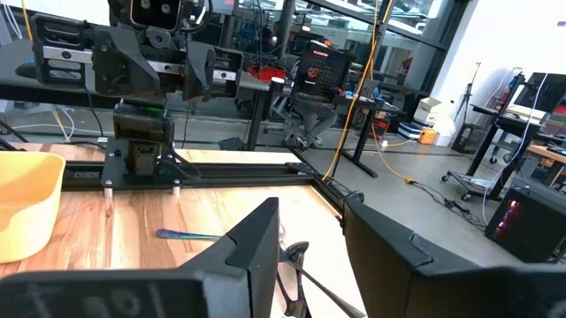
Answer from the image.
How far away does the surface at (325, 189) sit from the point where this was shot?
656 millimetres
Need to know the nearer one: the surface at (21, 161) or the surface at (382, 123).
the surface at (21, 161)
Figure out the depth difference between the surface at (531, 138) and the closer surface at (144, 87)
2502 millimetres
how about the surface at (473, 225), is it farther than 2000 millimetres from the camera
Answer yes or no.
yes
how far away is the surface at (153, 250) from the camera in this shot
390 millimetres
